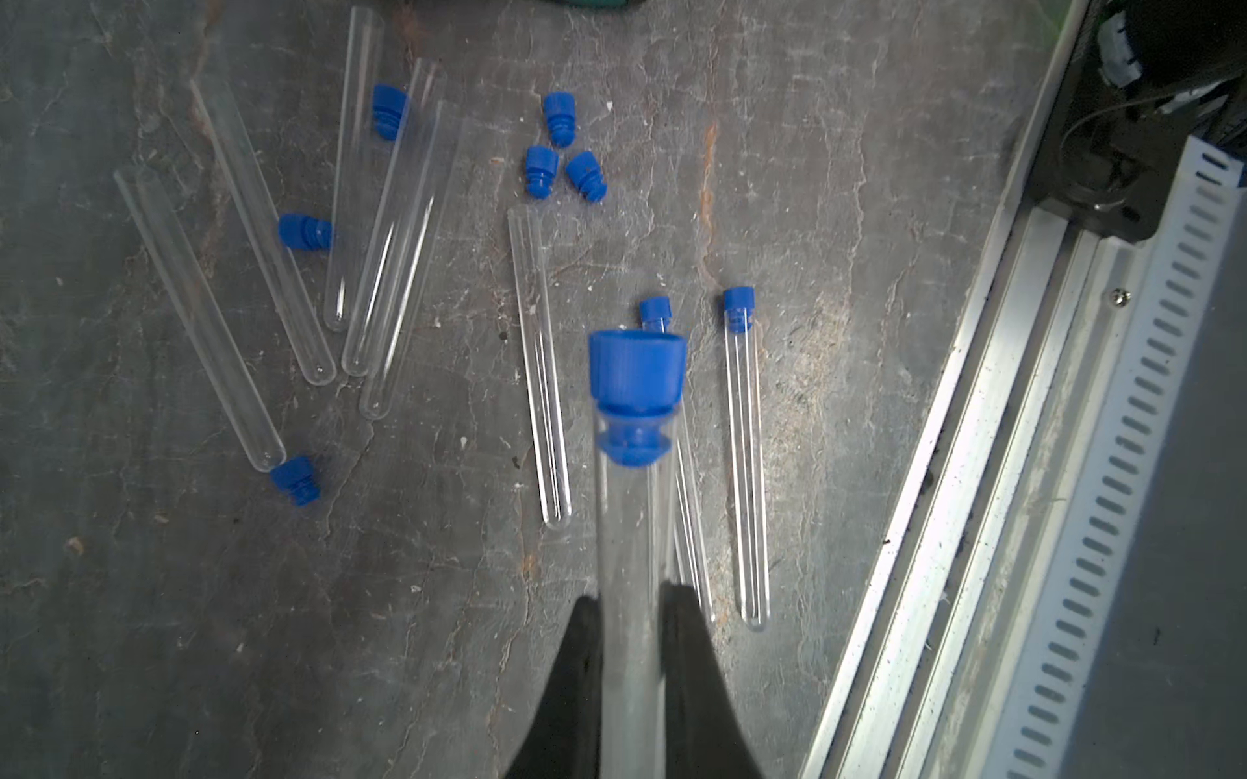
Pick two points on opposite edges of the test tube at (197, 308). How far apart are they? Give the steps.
Real span ≈ 16.0 cm
Endpoints: (130, 167), (273, 468)
Span in the image = √((273 - 130)² + (468 - 167)²) = 333 px
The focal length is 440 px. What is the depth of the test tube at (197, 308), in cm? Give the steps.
Depth = focal length · real span / span in the image = 440 · 16.0 / 333 = 21.1 cm
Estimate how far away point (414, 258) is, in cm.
22.1
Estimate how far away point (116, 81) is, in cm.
21.8
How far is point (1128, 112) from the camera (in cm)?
23.1
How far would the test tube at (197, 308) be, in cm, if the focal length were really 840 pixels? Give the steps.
Depth = focal length · real span / span in the image = 840 · 16.0 / 333 = 40.4 cm
